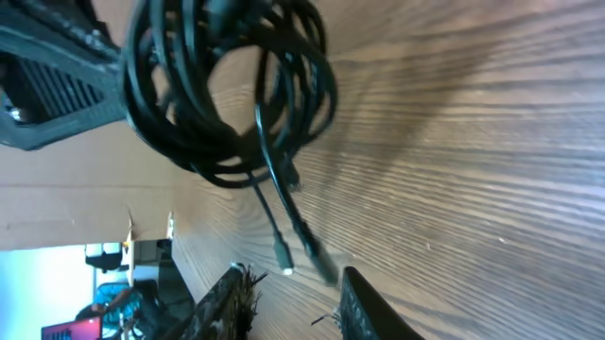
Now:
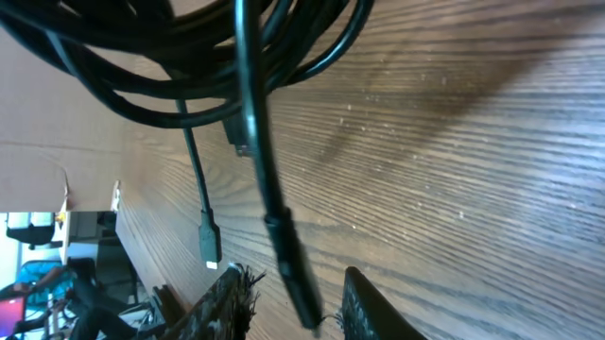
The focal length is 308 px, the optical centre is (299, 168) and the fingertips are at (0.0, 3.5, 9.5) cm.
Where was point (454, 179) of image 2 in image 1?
[420, 217]
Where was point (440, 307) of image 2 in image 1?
[418, 323]
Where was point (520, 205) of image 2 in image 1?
[467, 239]
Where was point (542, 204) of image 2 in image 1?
[481, 238]
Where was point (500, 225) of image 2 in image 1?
[455, 255]
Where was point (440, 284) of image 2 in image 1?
[417, 304]
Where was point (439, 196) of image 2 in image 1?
[411, 231]
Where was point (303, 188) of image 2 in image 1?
[314, 221]
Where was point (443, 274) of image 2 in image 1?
[419, 295]
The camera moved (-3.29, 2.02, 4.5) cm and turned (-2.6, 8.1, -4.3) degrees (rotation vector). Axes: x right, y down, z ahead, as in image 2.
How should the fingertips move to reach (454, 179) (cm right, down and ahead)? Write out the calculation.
Same point in image 1: (420, 217)
Lens distortion: small
With the camera's turn undone = (420, 217) rotated by (2.6, -8.1, 4.3) degrees = (368, 208)
Shift in x = 368 − 454 = -86 px
Pixels from centre = 368 − 299 = 69 px
Depth = (focal length × move right − pixels from centre × move ahead) ÷ shift = (308 × (-3.29) − 69 × 4.5) ÷ (-86) = (-1013.32 − 310.5) ÷ (-86) = -1323.82 ÷ (-86) = 15.4 cm
Right of the camera = (x − centre x) × depth ÷ focal length = (454 − 299) × 15.4 ÷ 308 = 7.8 cm
Down from the camera = (y − centre y) × depth ÷ focal length = (179 − 168) × 15.4 ÷ 308 = 0.6 cm
Offset = (right, down, depth) − fingertips = (7.8, 0.6, 15.4) − (0.0, 3.5, 9.5) = (7.8, -2.9, 5.9) cm
Would closing now pinch that exact spot? no
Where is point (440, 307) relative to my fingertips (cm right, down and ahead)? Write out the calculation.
Same point in image 1: (418, 323)
Lens distortion: small
With the camera's turn undone = (418, 323) rotated by (2.6, -8.1, 4.3) degrees = (358, 306)
Shift in x = 358 − 440 = -82 px
Pixels from centre = 358 − 299 = 59 px
Depth = (focal length × move right − pixels from centre × move ahead) ÷ shift = (308 × (-3.29) − 59 × 4.5) ÷ (-82) = (-1013.32 − 265.5) ÷ (-82) = -1278.82 ÷ (-82) = 15.6 cm
Right of the camera = (x − centre x) × depth ÷ focal length = (440 − 299) × 15.6 ÷ 308 = 7.1 cm
Down from the camera = (y − centre y) × depth ÷ focal length = (307 − 168) × 15.6 ÷ 308 = 7.0 cm
Offset = (right, down, depth) − fingertips = (7.1, 7.0, 15.6) − (0.0, 3.5, 9.5) = (7.1, 3.5, 6.1) cm
Would closing now pinch that exact spot? no
